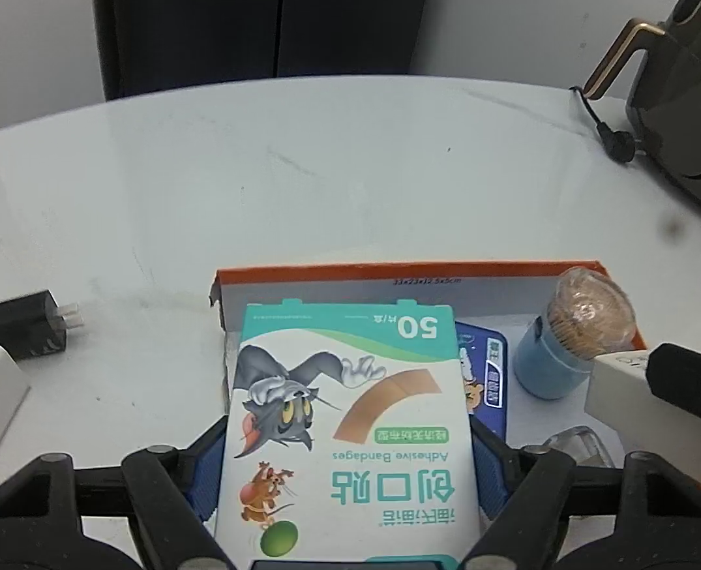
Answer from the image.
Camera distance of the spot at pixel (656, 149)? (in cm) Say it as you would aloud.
forty-four centimetres

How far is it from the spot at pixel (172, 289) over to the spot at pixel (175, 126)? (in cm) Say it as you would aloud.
eighteen centimetres

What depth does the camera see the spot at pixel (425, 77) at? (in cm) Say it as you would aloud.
forty-nine centimetres

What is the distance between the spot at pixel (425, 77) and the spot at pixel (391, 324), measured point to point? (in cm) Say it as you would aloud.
forty-three centimetres

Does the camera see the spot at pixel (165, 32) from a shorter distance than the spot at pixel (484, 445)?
nope

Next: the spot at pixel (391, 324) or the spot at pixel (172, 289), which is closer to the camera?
the spot at pixel (391, 324)

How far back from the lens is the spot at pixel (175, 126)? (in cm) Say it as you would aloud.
thirty-seven centimetres

